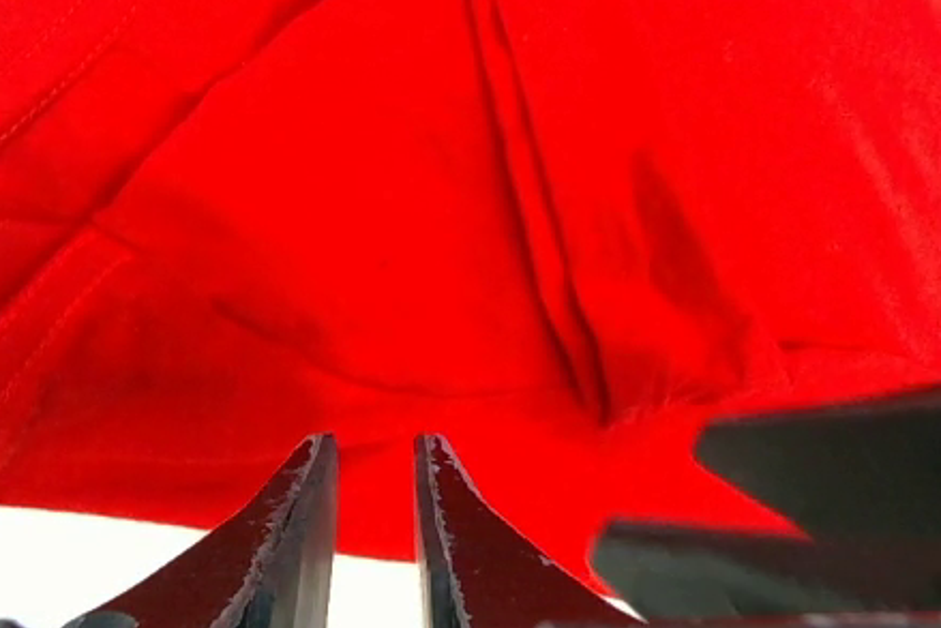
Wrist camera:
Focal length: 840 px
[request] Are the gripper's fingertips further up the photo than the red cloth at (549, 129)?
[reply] No.
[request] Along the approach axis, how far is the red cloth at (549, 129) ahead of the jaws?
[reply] Ignoring sideways offset, the red cloth at (549, 129) is ahead of the fingertips along the approach axis by 9.0 cm.
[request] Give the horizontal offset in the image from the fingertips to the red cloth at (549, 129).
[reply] In the left-right direction, the red cloth at (549, 129) is displaced from the claw by 4.0 cm to the right.
